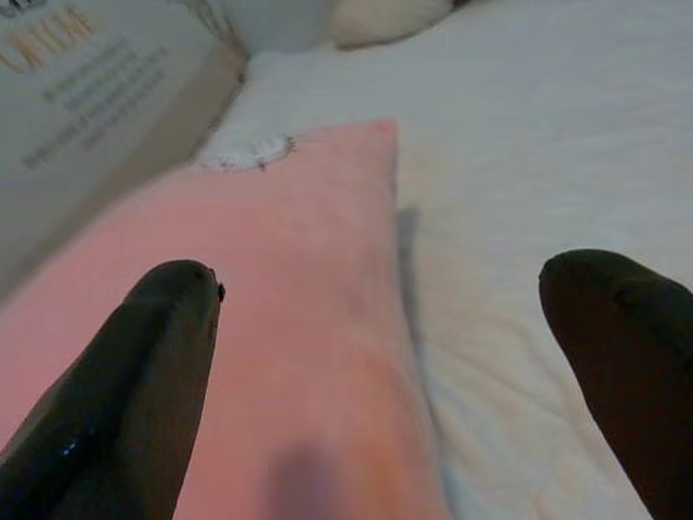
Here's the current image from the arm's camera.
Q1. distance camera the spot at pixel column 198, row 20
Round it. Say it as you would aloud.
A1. Ninety-seven centimetres

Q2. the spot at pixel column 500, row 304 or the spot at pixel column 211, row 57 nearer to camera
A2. The spot at pixel column 500, row 304

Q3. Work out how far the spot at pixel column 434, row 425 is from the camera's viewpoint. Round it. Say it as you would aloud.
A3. Twenty-eight centimetres

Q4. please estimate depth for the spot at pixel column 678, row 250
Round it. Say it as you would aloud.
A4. Thirty-three centimetres

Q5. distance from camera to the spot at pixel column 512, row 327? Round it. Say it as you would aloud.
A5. Thirty-one centimetres

